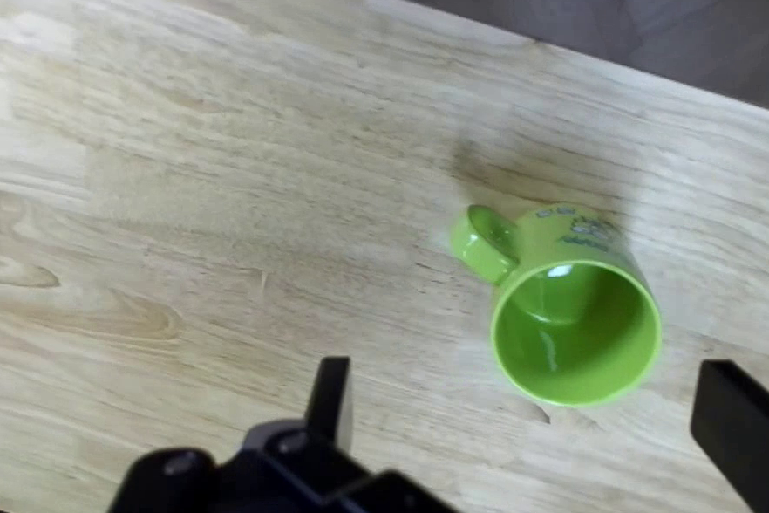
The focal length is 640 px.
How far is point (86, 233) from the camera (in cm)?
44.7
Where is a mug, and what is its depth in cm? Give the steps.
Position in the image: (575, 329)
Endpoints: (528, 213), (604, 401)
Apparent size = sqrt((604 - 528)**2 + (401 - 213)**2) = 203 px
Real size ~ 11.7 cm
Depth = focal length * real size / apparent size = 640 * 11.7 / 203 = 36.9 cm
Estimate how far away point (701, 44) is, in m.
1.021
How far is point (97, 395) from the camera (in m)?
0.511
